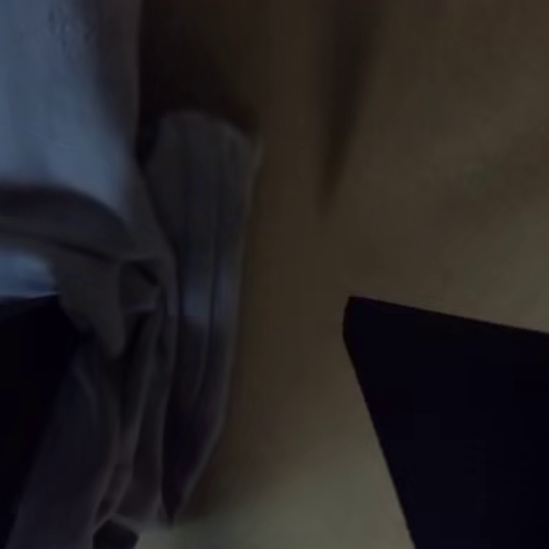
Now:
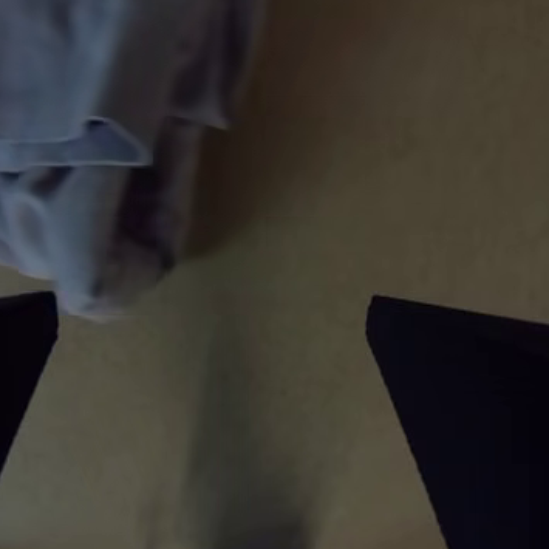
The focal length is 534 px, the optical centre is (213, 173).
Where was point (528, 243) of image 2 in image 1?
hidden
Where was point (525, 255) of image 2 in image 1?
hidden
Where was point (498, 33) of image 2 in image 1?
out of view
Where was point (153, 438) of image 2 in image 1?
out of view
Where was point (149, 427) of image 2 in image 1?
out of view
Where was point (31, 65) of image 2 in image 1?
out of view
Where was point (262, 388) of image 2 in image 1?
out of view
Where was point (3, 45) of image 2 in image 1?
out of view
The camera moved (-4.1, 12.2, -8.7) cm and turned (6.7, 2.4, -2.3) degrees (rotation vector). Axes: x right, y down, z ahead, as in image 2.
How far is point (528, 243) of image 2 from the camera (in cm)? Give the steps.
Match in image 1: hidden, so can't triangulate
Depth by eye ≈ 25.1 cm
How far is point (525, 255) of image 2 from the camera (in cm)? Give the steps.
Match in image 1: hidden, so can't triangulate
Depth by eye ≈ 25.3 cm
